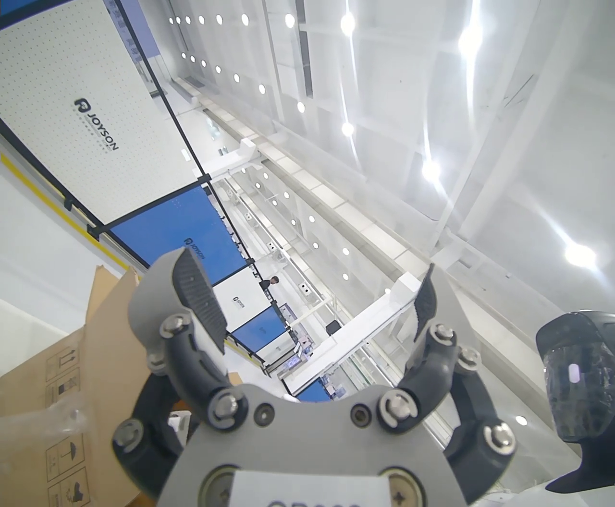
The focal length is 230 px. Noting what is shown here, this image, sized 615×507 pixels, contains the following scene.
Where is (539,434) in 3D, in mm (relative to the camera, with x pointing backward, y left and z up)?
(-4776, -5357, -4315)

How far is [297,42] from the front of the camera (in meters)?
5.290

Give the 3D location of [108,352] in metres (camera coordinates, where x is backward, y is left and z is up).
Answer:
(-0.216, 0.205, -0.099)

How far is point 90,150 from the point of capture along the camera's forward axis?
168.7cm

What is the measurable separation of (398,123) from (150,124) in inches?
180.46

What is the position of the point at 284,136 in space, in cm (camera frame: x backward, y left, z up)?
(-794.1, 102.2, 411.5)

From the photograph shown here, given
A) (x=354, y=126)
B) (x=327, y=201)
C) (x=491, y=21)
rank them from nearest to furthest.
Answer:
1. (x=491, y=21)
2. (x=354, y=126)
3. (x=327, y=201)

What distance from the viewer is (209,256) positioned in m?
2.993

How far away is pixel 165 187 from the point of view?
7.123ft

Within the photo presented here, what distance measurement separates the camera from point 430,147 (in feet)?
14.769

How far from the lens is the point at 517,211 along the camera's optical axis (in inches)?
147.40

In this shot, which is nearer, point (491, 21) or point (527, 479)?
point (491, 21)

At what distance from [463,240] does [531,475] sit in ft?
21.580

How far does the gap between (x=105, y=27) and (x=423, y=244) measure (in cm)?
635.0

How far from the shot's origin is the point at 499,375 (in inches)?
208.58

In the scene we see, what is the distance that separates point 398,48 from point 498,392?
8007 millimetres

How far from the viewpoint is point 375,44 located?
415.1 cm

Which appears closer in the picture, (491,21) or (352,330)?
(491,21)

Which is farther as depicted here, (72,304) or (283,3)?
(283,3)

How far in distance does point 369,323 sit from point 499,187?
14.051ft

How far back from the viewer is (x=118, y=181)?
1.926 meters

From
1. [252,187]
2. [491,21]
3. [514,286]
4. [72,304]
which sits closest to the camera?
[72,304]

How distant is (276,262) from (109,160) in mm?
7446
